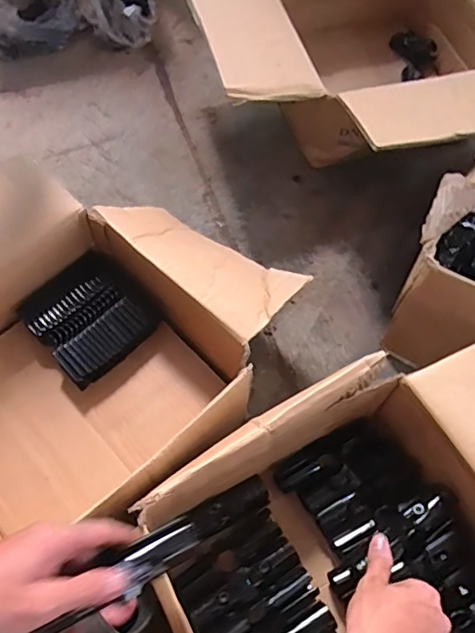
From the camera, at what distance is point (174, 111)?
3.026 ft

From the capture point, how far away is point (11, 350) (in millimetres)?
641

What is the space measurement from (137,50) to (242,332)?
68.3 centimetres

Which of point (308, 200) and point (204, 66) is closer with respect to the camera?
point (308, 200)

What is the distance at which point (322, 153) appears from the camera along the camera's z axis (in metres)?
0.816

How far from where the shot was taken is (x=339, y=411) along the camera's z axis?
0.569m

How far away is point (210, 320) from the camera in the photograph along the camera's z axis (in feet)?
1.917

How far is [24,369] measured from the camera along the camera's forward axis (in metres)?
0.627

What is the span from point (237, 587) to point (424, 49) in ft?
2.905

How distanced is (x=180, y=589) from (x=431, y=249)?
1.544 feet

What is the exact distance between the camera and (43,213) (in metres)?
0.623

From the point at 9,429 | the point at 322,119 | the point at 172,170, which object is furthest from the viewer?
the point at 172,170

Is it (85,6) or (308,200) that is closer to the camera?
(308,200)

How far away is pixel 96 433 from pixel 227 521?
18.3cm

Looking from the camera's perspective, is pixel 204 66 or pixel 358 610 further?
pixel 204 66

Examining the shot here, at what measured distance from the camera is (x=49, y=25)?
3.142ft

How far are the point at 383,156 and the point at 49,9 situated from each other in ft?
2.082

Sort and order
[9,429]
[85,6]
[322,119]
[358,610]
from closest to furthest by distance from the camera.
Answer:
[358,610] < [9,429] < [322,119] < [85,6]

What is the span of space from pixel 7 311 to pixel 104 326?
11.8cm

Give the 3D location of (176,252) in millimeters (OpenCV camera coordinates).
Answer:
(-76, -74, 640)

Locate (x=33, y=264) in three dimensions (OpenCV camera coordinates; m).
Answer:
(-0.246, -0.060, 0.624)

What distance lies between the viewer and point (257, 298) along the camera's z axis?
0.614 m

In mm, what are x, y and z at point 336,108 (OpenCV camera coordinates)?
(130, -276, 746)
